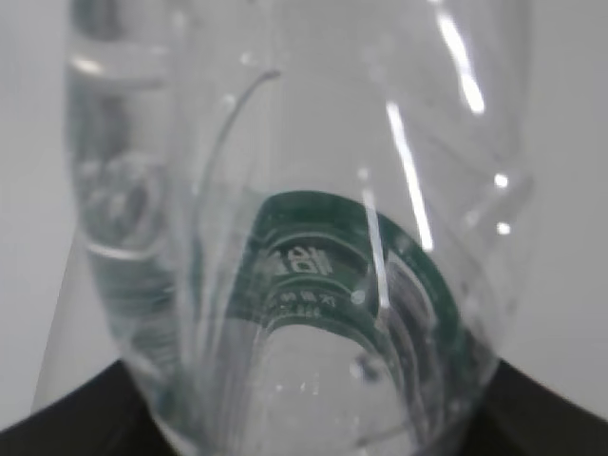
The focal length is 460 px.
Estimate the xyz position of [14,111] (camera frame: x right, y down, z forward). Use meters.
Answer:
(-0.233, -0.080, 0.376)

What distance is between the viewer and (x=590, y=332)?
32.8 centimetres

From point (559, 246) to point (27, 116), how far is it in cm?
42.0

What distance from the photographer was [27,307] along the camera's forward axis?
0.39 m

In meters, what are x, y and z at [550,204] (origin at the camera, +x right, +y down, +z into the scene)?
(0.171, -0.005, 0.328)

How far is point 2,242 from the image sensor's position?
38.3 cm

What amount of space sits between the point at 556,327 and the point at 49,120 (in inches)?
16.41

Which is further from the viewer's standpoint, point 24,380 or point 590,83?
point 24,380

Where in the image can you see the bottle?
(284,189)

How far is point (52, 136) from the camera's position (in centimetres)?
38.5

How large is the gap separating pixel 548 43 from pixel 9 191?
16.70 inches

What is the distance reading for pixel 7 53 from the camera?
366 mm

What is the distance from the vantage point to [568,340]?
326 mm

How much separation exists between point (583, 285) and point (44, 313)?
421 millimetres

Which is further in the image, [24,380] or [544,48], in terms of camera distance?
[24,380]

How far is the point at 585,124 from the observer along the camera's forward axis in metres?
0.32

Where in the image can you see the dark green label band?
[313, 238]

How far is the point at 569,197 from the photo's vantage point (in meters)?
0.32
